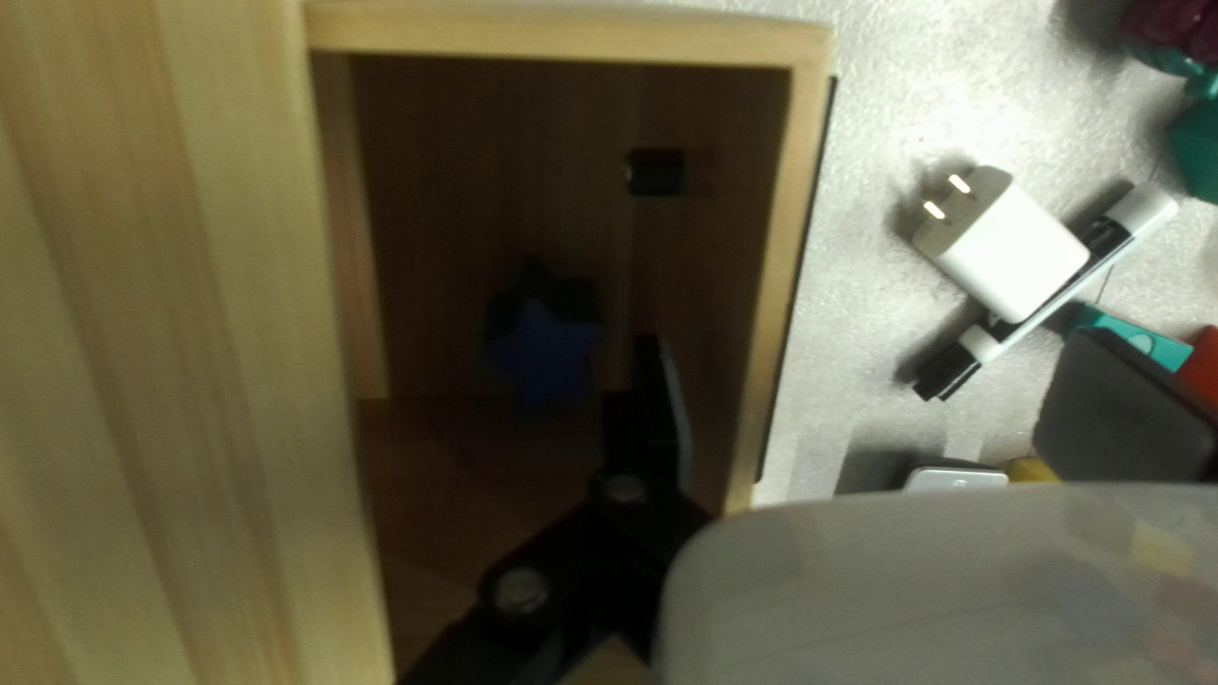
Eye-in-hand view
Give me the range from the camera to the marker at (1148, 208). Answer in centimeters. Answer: 27.2 centimeters from the camera.
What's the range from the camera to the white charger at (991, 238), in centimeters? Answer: 26.3 centimeters or so.
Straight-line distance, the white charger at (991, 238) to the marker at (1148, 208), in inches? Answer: About 2.7 inches.
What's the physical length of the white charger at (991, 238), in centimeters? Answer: My estimate is 5.8 centimeters.
